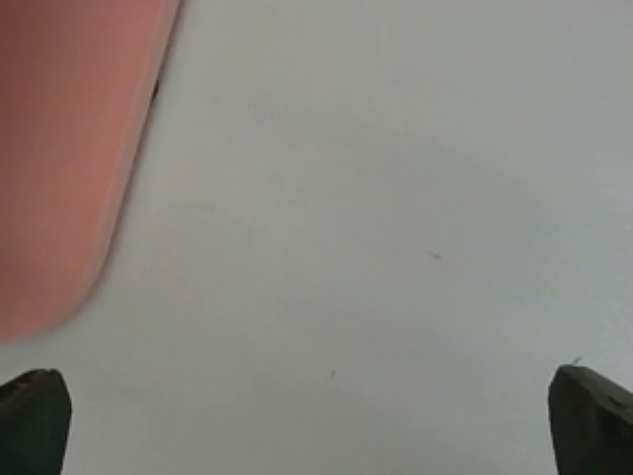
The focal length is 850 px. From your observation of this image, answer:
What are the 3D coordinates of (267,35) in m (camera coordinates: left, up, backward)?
(0.027, 0.109, -0.464)

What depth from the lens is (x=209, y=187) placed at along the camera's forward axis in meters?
0.484

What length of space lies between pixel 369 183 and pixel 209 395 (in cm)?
15.8

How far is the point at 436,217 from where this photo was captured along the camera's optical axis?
0.432 m

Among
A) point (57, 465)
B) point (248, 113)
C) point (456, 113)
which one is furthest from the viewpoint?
point (248, 113)

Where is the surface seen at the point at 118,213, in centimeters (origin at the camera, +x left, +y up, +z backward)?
(11.6, 1.4, -49.6)

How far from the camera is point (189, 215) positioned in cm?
49.0

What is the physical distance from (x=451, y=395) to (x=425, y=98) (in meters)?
0.151

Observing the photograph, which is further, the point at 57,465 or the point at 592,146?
the point at 592,146

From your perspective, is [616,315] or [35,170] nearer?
[616,315]

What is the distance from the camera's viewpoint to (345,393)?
45.6 centimetres

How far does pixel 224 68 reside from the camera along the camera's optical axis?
476 mm

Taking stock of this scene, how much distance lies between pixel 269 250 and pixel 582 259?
166 mm

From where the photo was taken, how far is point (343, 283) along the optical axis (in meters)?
0.454

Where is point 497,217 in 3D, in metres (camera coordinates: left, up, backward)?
(-0.089, 0.009, -0.419)

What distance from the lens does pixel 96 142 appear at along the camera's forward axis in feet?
1.586

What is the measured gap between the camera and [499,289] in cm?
42.1

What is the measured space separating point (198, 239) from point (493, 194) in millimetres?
171

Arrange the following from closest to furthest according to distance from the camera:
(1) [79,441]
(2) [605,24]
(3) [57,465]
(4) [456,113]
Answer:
1. (3) [57,465]
2. (2) [605,24]
3. (4) [456,113]
4. (1) [79,441]

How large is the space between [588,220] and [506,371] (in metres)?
0.084

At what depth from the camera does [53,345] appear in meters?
0.535

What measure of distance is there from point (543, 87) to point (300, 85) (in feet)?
0.416

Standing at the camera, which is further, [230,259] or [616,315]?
[230,259]
